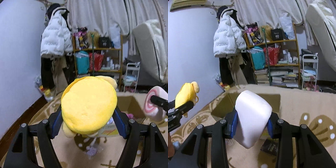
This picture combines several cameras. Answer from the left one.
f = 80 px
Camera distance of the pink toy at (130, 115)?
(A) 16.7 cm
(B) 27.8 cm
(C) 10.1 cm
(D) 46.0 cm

(B)

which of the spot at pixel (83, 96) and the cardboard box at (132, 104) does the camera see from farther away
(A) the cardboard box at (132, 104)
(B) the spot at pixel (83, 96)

(A)

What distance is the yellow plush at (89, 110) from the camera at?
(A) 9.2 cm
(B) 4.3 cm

(A)

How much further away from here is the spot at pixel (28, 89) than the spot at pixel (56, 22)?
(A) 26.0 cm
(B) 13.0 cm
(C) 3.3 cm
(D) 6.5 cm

(A)

